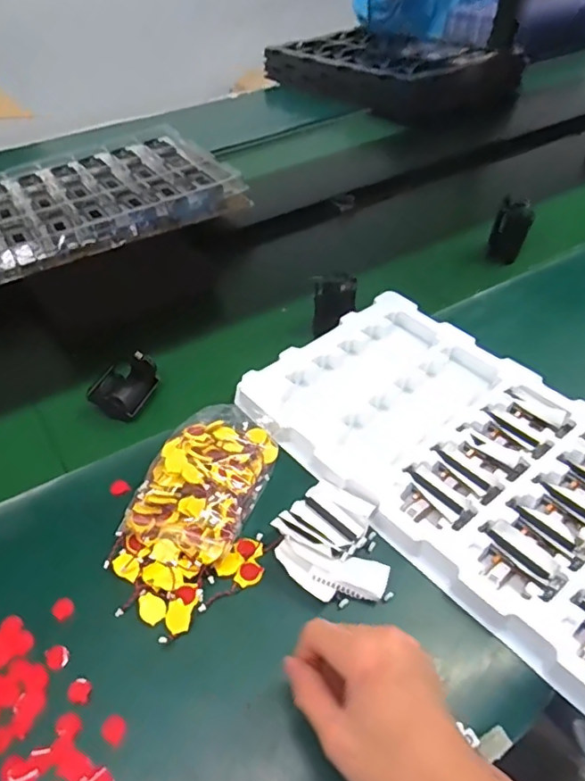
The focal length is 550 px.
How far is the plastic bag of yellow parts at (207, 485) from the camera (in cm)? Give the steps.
Endpoints: (223, 405), (149, 546)
True size ≈ 14.2 cm
Size in pixels = √((223 − 149)² + (546 − 405)²) = 159 px
Depth = focal length × true size / size in pixels = 550 × 14.2 / 159 = 49.1 cm
